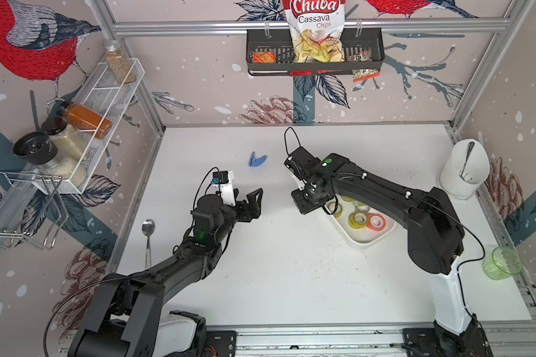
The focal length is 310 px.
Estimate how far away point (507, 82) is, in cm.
98.1
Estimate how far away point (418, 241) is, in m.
0.51
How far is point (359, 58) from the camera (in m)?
0.92
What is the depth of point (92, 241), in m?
0.87
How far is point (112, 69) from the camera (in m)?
0.87
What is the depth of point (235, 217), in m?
0.78
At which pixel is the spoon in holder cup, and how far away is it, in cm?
(465, 176), 103.7 cm
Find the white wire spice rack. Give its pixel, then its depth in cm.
(112, 87), 89.6 cm
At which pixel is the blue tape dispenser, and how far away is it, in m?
(254, 162), 1.089 m
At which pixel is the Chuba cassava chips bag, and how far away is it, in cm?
(315, 39), 87.6 cm
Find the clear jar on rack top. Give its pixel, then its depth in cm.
(118, 60), 85.4 cm
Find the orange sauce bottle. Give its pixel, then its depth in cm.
(81, 118), 72.8 cm
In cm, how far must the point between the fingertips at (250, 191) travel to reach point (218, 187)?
13.9
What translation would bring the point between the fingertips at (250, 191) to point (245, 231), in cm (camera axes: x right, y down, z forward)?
-2.4, 12.9, 6.1
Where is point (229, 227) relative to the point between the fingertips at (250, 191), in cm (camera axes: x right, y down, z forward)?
-3.5, 7.0, -12.9
